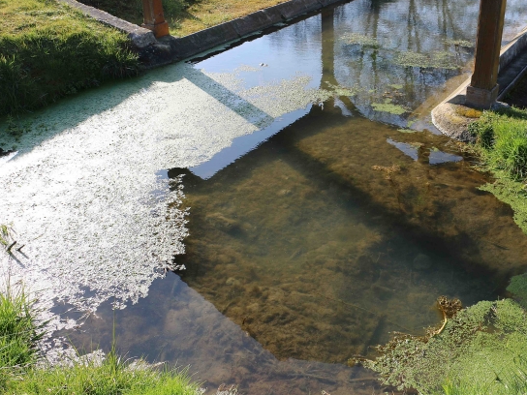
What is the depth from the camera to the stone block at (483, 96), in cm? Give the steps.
Edge pixels: (465, 96), (497, 96)
Real span parallel to the image plane ≈ 35.7 cm
Span in the image = 497 − 465 = 32 px
Focal length ≈ 540 px
Depth = focal length × real span / span in the image = 540 × 35.7 / 32 = 602.4 cm
